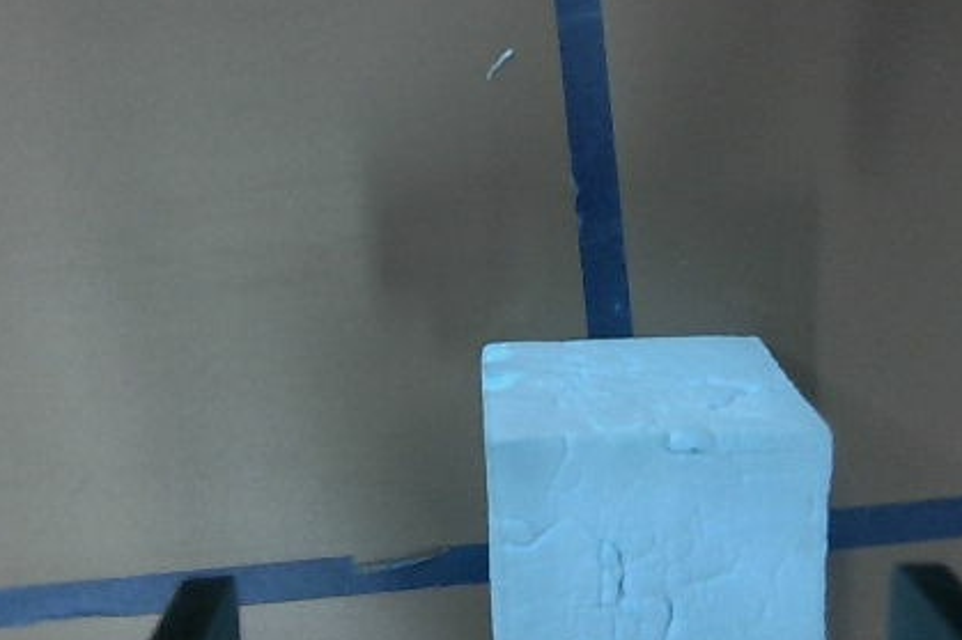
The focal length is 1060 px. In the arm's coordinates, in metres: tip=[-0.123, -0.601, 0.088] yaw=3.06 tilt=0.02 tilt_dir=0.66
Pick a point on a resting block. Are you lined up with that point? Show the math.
Resting block: at (660, 466)
Going straight down, the gripper lands at: (550, 531)
Offset right in the picture ≈ 0.018 m
Offset up in the picture ≈ 0.011 m
Picture right, in the arm's axes = (cos(yaw), sin(yaw)) = (cos(3.06), sin(3.06)) = (-0.997, 0.082)
Picture up, in the arm's axes = (-sin(yaw), cos(yaw)) = (-0.082, -0.997)
Move = offset right × picture right + offset up × picture up = 0.018 × (-0.997, 0.082) + 0.011 × (-0.082, -0.997) = (-0.019, -0.009) m
Target = tip + move = (-0.123, -0.601) + (-0.019, -0.009) = (-0.142, -0.610) m
Distance to move = √((-0.019)² + (-0.009)²) = 0.021 m
Lined up (within 0.02 m)? 0.021 ≥ 0.02, so no
